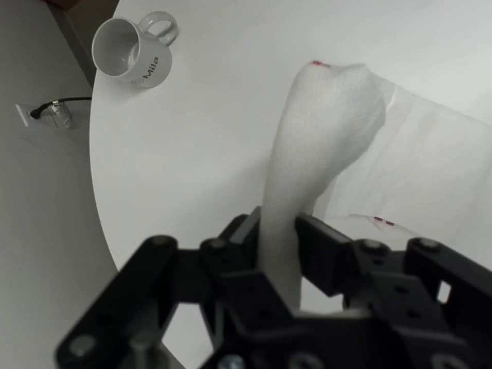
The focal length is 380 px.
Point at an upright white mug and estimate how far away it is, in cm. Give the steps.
Position in the image: (156, 60)
Opposite edges: (93, 38), (171, 54)
Apparent size = sqrt((171 - 93)^2 + (54 - 38)^2) = 80 px
Physical size: about 11.8 cm
Distance from the camera = focal length * physical size / apparent size = 380 * 11.8 / 80 = 56.0 cm
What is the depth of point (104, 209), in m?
0.682
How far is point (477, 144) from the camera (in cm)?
45.1
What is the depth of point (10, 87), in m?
1.100
